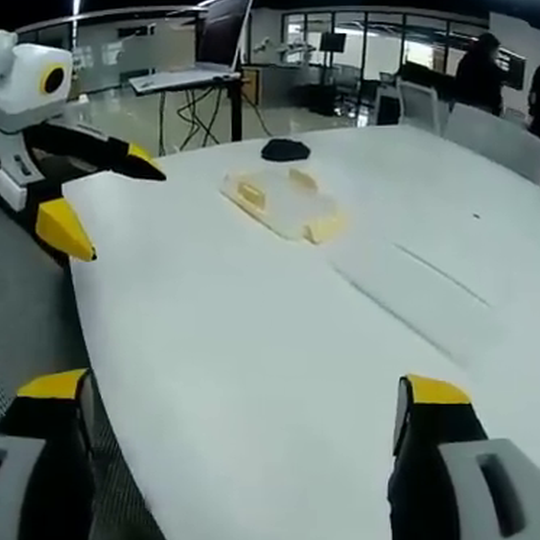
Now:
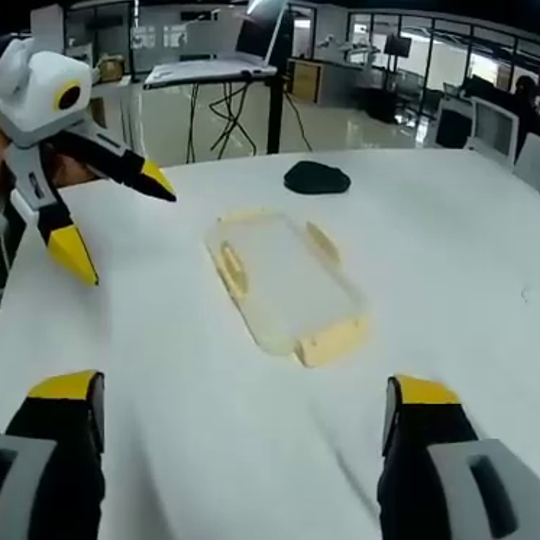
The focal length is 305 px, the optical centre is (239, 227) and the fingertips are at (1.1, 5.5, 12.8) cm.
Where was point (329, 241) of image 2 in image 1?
[309, 177]
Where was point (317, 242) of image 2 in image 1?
[299, 181]
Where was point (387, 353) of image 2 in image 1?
[368, 235]
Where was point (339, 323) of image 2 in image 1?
[330, 219]
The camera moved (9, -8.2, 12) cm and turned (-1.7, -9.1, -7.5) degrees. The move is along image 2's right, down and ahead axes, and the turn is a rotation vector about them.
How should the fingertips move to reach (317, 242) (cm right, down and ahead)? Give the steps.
Match in image 1: (299, 181)
Lens distortion: small
Corrected for the turn = (299, 181) rotated by (1.7, 9.1, 7.5) degrees = (358, 181)
Disparity in y = 181 - 242 = -61 px
Pixels from centre = 181 - 227 = -46 px
Depth = (focal length · move down - pixels from centre · move ahead) / disparity = (305 · (-8.2) - (-46) · 12) / (-61) = (-2501 - (-552)) / (-61) = -1949 / (-61) = 32.0 cm
Right of the camera ≈ 8.4 cm
Down from the camera ≈ 1.6 cm
Offset = (right, down, depth) - fingertips = (8.4, 1.6, 32.0) - (1.1, 5.5, 12.8) = (7.3, -3.9, 19.2) cm
Between the fingers? no
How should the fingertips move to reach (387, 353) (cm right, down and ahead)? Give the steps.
Match in image 1: (368, 235)
Lens distortion: too large to triangulate
Depth by eye ≈ 21.5 cm
Right of the camera ≈ 12.2 cm
Down from the camera ≈ 10.4 cm
Offset = (right, down, depth) - fingertips = (12.2, 10.4, 21.5) - (1.1, 5.5, 12.8) = (11.1, 4.9, 8.7) cm
Between the fingers? no
